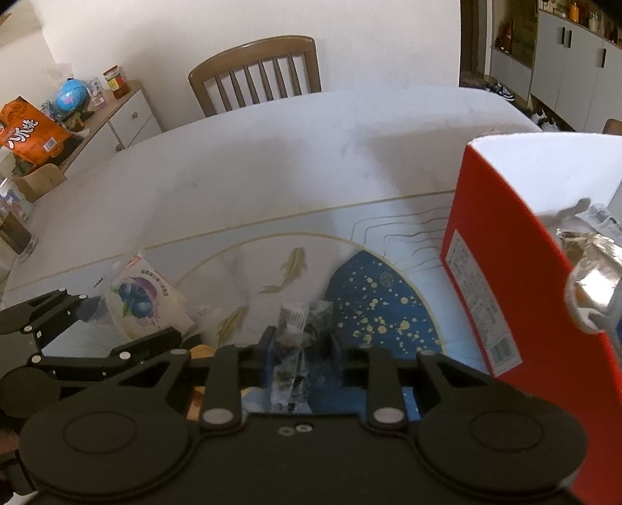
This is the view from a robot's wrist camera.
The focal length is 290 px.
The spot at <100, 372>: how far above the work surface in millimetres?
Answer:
roughly 83 millimeters
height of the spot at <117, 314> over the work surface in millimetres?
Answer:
roughly 62 millimeters
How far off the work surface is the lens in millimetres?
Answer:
roughly 196 millimeters
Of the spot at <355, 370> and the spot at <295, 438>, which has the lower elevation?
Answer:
the spot at <355, 370>
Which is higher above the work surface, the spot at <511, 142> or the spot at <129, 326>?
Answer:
the spot at <511, 142>
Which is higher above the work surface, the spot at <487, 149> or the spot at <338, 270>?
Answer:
the spot at <487, 149>
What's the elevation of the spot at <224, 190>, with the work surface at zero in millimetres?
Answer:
roughly 0 millimeters
